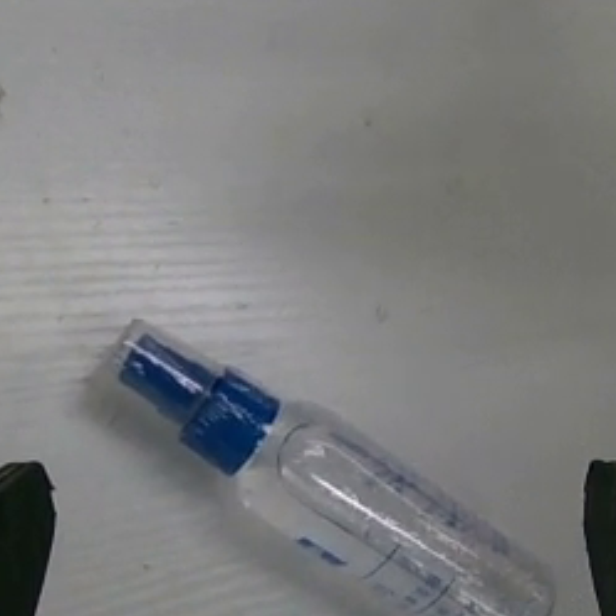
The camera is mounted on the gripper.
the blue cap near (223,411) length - 42 millimeters
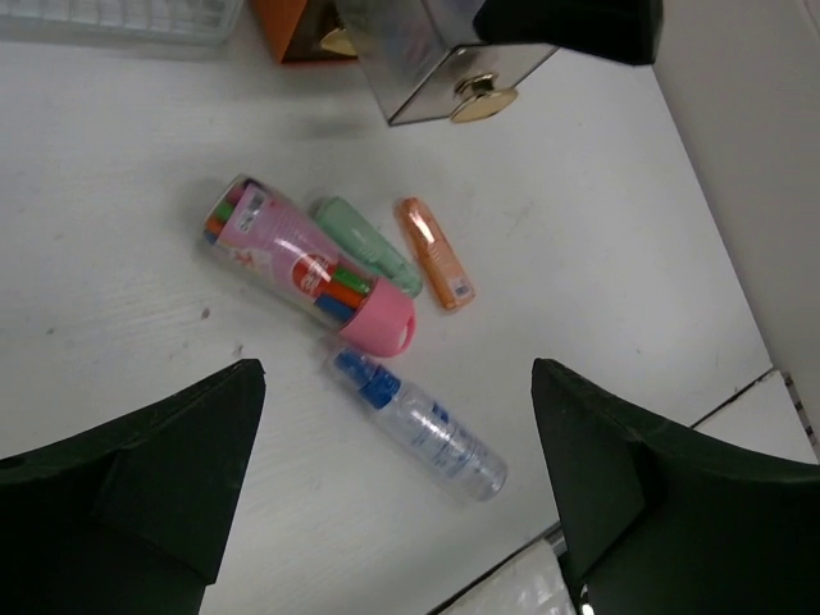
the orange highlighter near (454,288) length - 86 millimeters
